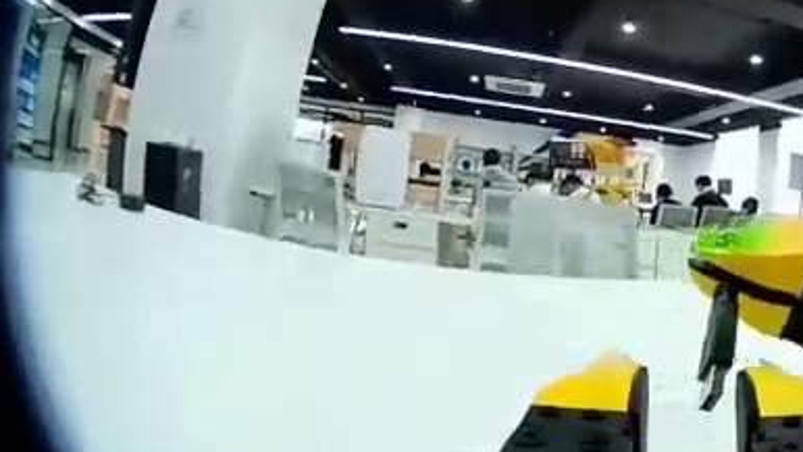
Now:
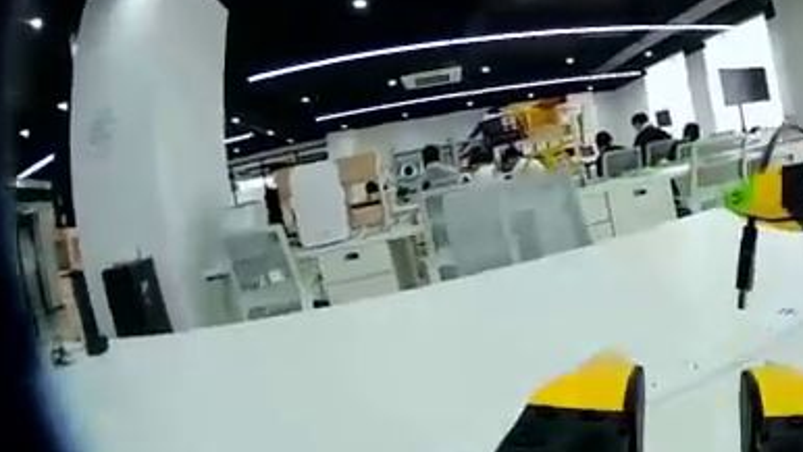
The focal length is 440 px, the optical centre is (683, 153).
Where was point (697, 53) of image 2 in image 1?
[773, 131]
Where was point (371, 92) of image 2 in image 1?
[451, 81]
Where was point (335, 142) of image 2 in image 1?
[403, 116]
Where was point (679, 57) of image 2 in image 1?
[754, 131]
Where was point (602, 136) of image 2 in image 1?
[663, 188]
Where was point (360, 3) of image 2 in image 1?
out of view
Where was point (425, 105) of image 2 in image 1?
[500, 109]
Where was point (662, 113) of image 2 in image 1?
[725, 181]
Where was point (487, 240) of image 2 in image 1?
[540, 250]
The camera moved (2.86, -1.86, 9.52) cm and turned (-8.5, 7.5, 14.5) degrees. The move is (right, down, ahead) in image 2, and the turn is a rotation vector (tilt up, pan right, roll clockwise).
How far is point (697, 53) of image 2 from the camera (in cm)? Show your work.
Same point in image 1: (773, 131)
Lens distortion: small
With the camera's turn undone = (773, 131) rotated by (8.5, -7.5, -14.5) degrees = (699, 51)
Parallax in x = 699 - 697 = 2 px, too small to triangulate
Depth ≈ 566.2 cm
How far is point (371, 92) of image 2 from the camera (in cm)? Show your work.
Same point in image 1: (451, 81)
Lens distortion: too large to triangulate
Depth ≈ 489.2 cm
